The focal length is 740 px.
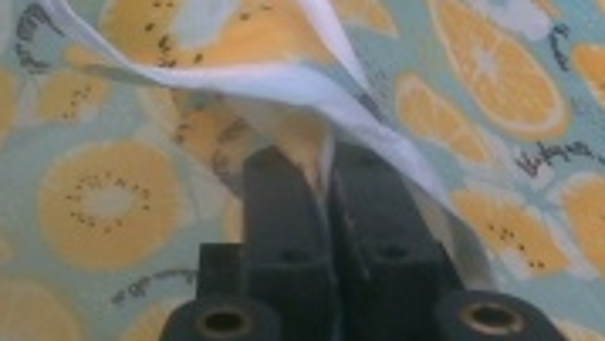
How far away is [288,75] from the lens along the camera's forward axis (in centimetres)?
11.0

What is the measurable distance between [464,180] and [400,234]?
15.3cm

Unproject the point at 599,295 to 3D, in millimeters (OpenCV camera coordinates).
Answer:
(83, 35, 214)

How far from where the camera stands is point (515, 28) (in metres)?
0.275

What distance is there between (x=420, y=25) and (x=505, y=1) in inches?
1.53

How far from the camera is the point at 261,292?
0.256ft

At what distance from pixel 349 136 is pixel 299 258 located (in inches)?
1.10

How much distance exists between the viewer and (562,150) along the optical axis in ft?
0.804

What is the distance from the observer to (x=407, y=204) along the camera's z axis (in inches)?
3.53

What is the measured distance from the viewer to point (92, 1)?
0.430ft

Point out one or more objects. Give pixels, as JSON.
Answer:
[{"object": "fabric bag", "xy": [89, 143]}]

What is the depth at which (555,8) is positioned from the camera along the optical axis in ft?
0.942

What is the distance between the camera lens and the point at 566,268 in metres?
0.219

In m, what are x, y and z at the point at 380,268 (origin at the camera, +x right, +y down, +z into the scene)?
(0.008, 0.010, 0.078)
